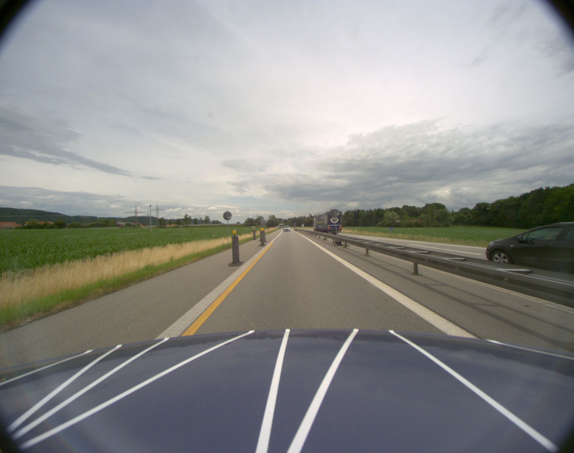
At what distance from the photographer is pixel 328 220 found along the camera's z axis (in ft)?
112

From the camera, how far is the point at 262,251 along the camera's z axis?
545 inches

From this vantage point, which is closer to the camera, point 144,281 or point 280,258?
point 144,281

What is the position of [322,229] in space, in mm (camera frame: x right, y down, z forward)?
(6823, 177, 39782)

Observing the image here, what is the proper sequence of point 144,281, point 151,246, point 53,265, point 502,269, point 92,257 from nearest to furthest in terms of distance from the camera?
point 144,281 → point 502,269 → point 53,265 → point 92,257 → point 151,246

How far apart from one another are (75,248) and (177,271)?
26756 mm

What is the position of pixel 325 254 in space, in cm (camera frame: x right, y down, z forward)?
(212, 145, 1136)

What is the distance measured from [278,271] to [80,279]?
27.1 feet

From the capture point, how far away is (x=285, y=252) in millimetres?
12884

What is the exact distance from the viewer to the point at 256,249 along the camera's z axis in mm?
14895

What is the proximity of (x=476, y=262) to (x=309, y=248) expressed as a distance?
8975mm

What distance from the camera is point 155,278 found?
23.0 feet

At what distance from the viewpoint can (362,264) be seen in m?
8.57

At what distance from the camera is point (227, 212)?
16.7 metres

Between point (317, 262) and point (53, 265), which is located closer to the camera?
point (317, 262)

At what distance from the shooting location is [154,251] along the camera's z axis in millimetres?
21238

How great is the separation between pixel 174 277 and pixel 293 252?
7286 mm

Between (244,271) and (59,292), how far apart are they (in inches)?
252

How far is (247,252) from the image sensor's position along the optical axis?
45.1 feet

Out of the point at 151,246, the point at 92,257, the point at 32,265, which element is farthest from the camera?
the point at 151,246

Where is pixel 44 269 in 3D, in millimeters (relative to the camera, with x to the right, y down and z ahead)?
(-16957, 2829, 14007)

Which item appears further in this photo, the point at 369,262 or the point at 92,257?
the point at 92,257

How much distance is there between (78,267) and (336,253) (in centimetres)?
1648
